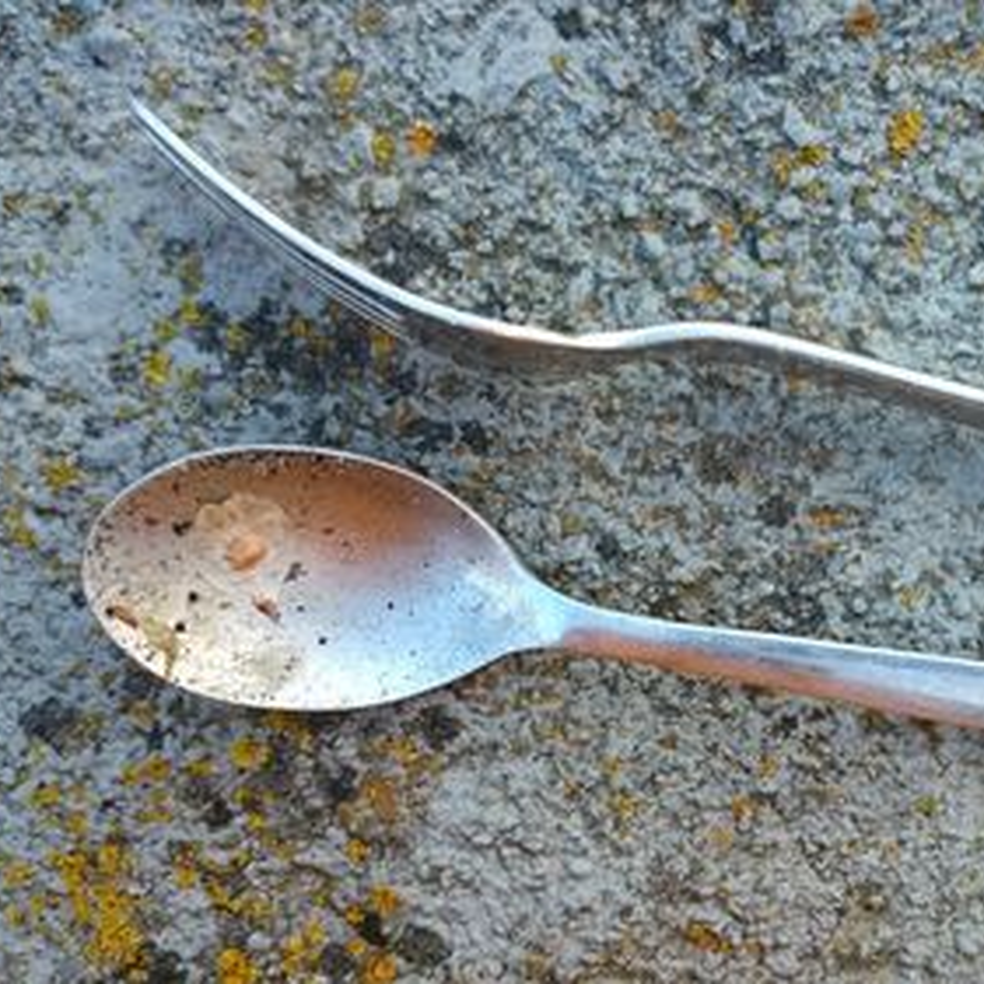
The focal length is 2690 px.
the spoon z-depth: 36.1 cm
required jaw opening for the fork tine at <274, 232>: 0.4 cm
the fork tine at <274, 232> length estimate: 4.5 cm
